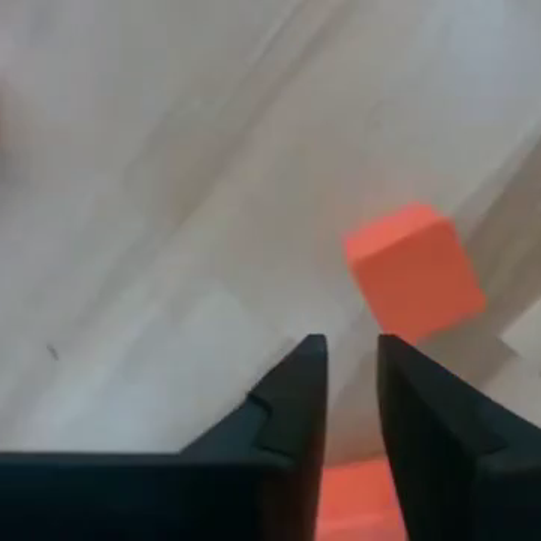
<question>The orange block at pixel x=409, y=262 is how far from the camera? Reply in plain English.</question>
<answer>Somewhere near 13.5 centimetres.</answer>
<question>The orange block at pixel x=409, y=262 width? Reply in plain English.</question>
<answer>About 3.0 centimetres.</answer>
